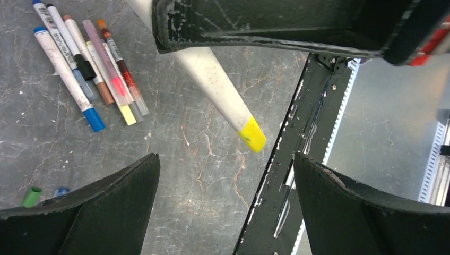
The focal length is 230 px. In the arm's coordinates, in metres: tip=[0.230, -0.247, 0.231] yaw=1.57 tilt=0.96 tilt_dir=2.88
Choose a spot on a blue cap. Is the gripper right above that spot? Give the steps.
Blue cap: pixel (91, 114)
Where the gripper would land: (176, 144)
Offset right in the picture ≈ -0.114 m
Offset up in the picture ≈ 0.042 m
Picture right, in the arm's axes = (cos(yaw), sin(yaw)) = (cos(1.57), sin(1.57)) = (0.001, 1.000)
Picture up, in the arm's axes = (-sin(yaw), cos(yaw)) = (-1.000, 0.001)
Move = offset right × picture right + offset up × picture up = -0.114 × (0.001, 1.000) + 0.042 × (-1.000, 0.001) = (-0.042, -0.114) m
Target = tip + move = (0.230, -0.247) + (-0.042, -0.114) = (0.188, -0.361) m
Length of the move = √((-0.042)² + (-0.114)²) = 0.121 m
Lined up (within 0.02 m)? 0.121 ≥ 0.02, so no
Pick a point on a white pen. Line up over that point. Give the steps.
White pen: pixel (42, 35)
Where the gripper would land: (176, 144)
Offset right in the picture ≈ -0.166 m
Offset up in the picture ≈ 0.137 m
Picture right, in the arm's axes = (cos(yaw), sin(yaw)) = (cos(1.57), sin(1.57)) = (0.001, 1.000)
Picture up, in the arm's axes = (-sin(yaw), cos(yaw)) = (-1.000, 0.001)
Move = offset right × picture right + offset up × picture up = -0.166 × (0.001, 1.000) + 0.137 × (-1.000, 0.001) = (-0.137, -0.166) m
Target = tip + move = (0.230, -0.247) + (-0.137, -0.166) = (0.093, -0.413) m
Length of the move = √((-0.137)² + (-0.166)²) = 0.215 m
Lined up already (within 0.02 m)? 0.215 ≥ 0.02, so no
